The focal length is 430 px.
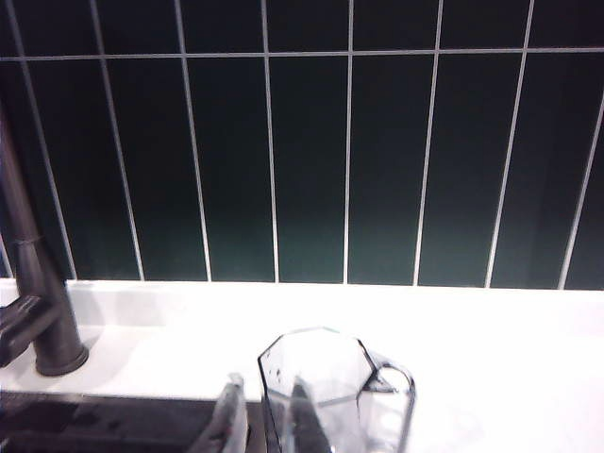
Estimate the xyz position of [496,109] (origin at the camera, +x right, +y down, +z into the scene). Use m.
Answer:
(0.173, -0.105, 0.394)

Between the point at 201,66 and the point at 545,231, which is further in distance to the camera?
the point at 545,231

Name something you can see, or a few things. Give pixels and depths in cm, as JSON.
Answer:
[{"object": "mug", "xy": [327, 377], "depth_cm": 28.9}]

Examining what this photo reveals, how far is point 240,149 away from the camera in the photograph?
425mm

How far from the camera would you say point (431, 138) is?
16.04 inches

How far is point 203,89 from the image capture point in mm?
406

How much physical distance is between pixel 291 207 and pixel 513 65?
0.242m

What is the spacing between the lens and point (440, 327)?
1.560ft

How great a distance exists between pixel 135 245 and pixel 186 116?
0.158 meters

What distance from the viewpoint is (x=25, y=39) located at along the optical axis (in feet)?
1.306

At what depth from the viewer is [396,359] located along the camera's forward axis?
0.446 meters

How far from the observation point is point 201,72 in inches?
15.78

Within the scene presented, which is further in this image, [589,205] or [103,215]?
[103,215]

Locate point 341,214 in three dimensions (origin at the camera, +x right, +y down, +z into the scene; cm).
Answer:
(3.5, -1.1, 44.5)

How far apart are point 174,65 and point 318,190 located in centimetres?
17.9

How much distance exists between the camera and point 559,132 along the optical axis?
1.300 ft

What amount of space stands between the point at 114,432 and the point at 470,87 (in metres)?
0.427

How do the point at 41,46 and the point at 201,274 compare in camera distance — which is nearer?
the point at 41,46
